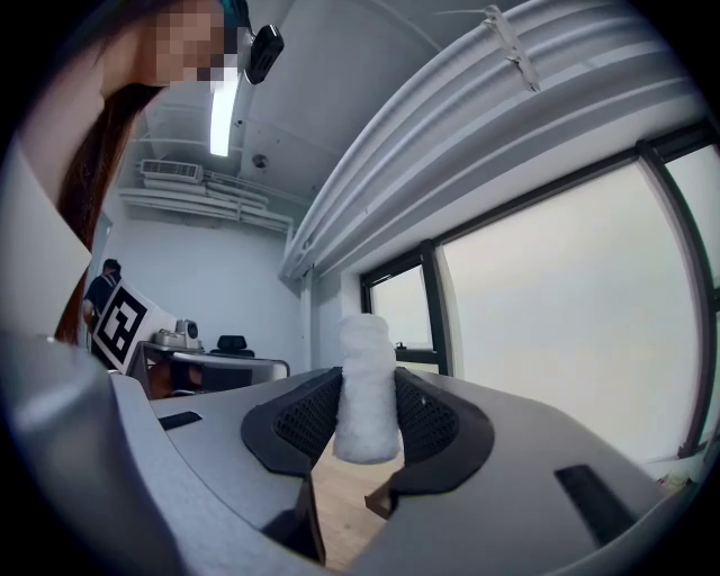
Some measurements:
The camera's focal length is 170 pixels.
In the comparison between the white cylinder @ [367, 388] and the spot at [311, 293], the closer to the camera is the white cylinder @ [367, 388].
The spot at [326, 297] sits 209cm from the camera.
From the white cylinder @ [367, 388] to the spot at [311, 293] it is 226cm.
A string stretched from the spot at [271, 236] to the spot at [506, 353] would measure 308cm.
